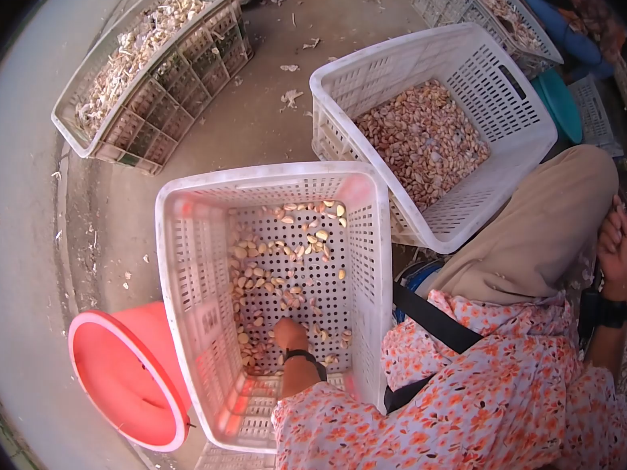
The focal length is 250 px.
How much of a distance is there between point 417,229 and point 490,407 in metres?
0.265

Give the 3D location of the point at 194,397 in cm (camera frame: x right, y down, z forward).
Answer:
(-22.7, 29.9, 34.6)

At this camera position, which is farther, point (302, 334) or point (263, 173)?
point (302, 334)

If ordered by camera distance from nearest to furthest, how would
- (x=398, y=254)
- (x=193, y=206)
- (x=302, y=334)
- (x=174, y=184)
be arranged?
(x=174, y=184), (x=193, y=206), (x=302, y=334), (x=398, y=254)

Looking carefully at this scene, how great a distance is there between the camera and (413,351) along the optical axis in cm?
27.3

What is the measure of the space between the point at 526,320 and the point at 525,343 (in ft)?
0.111

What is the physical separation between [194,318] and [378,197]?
1.247ft

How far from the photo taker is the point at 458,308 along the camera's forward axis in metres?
0.249

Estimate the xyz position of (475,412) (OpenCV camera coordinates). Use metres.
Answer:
(0.135, 0.147, 0.131)

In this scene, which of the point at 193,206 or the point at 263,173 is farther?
the point at 193,206

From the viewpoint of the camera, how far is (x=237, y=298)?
0.631 m

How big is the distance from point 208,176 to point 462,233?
1.315ft

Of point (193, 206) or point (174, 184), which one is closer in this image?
point (174, 184)

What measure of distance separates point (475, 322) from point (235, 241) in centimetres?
56.7

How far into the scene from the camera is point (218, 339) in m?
0.505

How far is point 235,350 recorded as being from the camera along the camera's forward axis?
607mm

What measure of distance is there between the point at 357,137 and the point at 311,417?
0.378 meters

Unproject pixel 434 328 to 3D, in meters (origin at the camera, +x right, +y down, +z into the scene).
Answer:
(0.152, 0.117, 0.269)

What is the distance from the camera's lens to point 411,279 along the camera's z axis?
1.811 ft

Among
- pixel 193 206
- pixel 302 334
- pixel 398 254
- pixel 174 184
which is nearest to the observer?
pixel 174 184

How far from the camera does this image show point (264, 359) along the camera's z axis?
64.1cm

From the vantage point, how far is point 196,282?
0.442 meters

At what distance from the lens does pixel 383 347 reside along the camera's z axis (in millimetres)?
327
